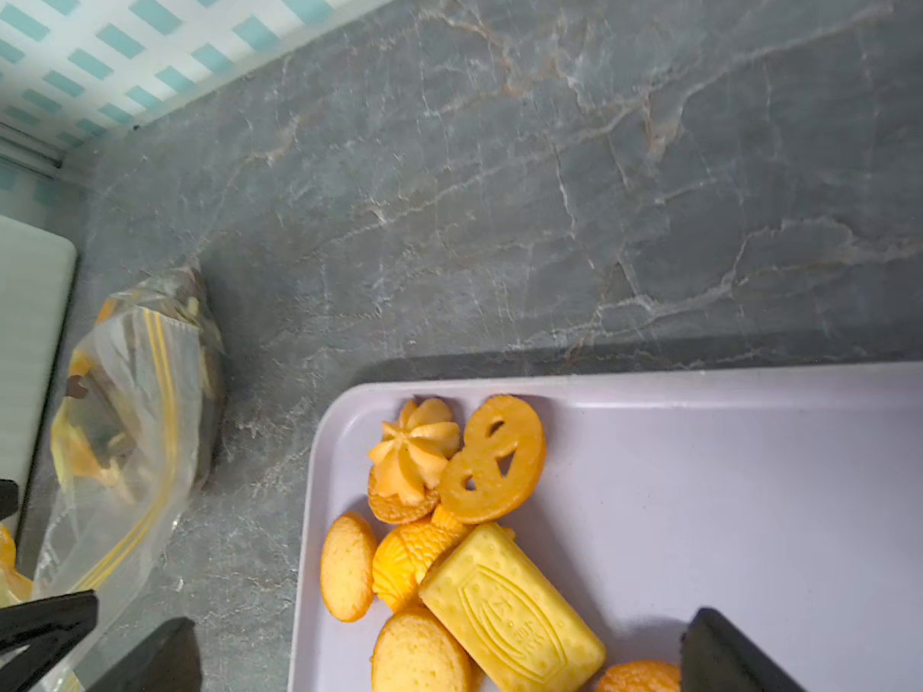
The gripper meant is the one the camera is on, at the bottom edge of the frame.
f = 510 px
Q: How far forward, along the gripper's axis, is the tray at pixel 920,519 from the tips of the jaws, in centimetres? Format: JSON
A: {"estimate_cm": 4.1}
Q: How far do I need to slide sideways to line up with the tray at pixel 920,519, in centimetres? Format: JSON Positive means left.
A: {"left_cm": -12.6}
